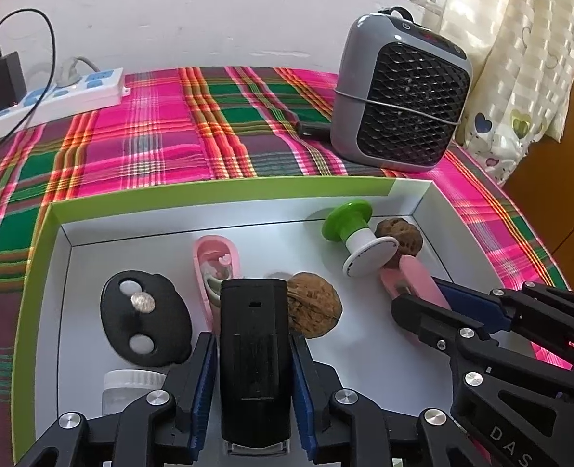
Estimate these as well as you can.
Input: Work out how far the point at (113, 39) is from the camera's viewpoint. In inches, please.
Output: 13.1
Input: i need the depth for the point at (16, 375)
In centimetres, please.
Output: 6.1
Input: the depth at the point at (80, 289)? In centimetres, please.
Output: 12.3
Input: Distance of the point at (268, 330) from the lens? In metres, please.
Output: 0.101
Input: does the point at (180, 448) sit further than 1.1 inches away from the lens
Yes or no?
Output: Yes.
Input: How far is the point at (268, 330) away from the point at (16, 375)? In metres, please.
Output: 0.096
